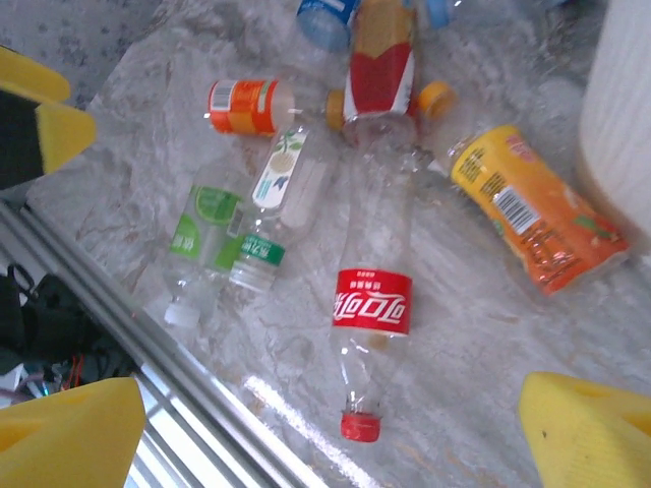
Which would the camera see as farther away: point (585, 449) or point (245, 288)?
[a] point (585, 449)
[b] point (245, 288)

[b]

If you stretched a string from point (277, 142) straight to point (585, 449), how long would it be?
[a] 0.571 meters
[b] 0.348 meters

[b]

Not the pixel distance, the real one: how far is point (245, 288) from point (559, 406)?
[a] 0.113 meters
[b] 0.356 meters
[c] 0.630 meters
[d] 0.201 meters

[b]

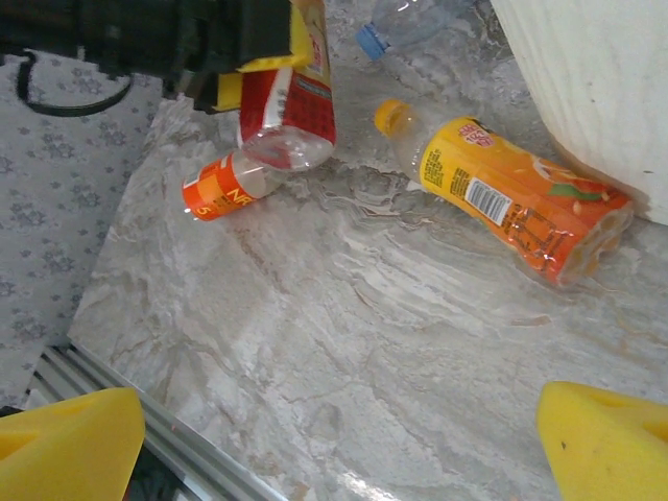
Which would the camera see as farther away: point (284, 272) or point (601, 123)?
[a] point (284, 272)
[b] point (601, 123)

[a]

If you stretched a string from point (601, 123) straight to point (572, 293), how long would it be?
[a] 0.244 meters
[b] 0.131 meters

[b]

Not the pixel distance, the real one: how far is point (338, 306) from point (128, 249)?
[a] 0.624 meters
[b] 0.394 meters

[b]

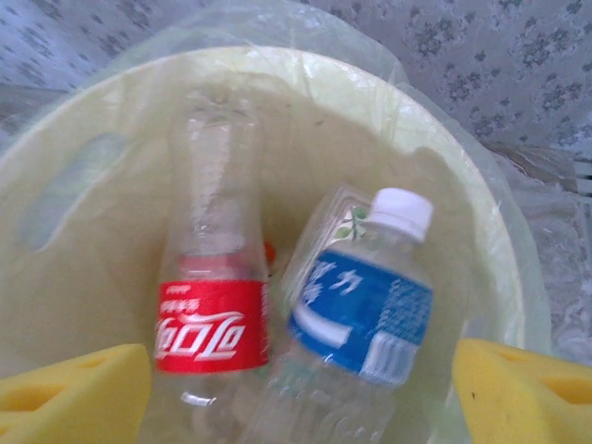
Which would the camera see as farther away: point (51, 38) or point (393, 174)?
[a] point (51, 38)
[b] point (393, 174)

[a]

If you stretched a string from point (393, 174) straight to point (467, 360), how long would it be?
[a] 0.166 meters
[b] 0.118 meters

[a]

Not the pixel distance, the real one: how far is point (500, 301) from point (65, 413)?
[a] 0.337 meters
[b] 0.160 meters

[b]

